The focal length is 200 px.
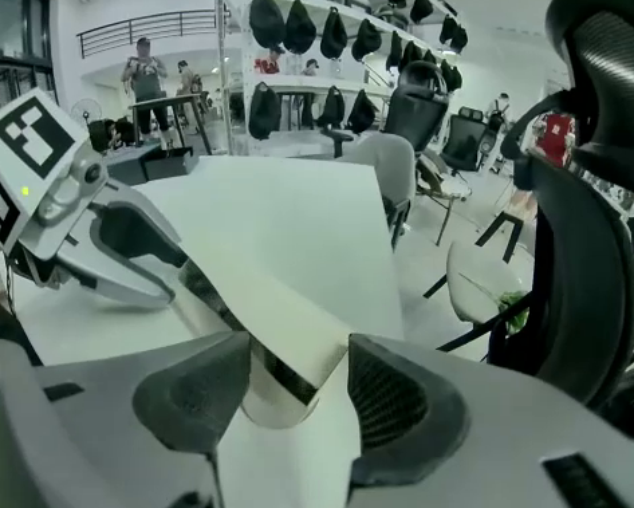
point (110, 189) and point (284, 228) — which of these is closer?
point (110, 189)

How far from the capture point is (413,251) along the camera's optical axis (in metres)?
1.526

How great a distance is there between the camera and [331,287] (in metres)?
0.211

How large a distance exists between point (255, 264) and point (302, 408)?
0.156 metres

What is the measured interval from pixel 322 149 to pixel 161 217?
1.162 m

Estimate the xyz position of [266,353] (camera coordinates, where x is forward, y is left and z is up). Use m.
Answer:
(0.136, 0.035, -0.072)

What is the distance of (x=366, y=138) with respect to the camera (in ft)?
3.028

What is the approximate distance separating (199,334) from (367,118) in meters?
1.368

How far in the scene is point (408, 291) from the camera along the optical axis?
48.51 inches

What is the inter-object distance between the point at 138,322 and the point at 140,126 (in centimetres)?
342.9

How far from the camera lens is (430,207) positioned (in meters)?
2.078

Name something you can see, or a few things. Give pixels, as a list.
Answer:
- lid [275, 312]

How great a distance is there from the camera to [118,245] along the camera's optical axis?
158 millimetres

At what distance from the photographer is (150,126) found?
6.690ft

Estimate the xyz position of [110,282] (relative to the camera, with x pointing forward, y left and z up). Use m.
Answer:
(0.109, 0.153, -0.025)

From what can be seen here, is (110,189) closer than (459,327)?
Yes

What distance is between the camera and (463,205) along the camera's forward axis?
2.209m

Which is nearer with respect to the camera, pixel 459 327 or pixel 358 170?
pixel 358 170
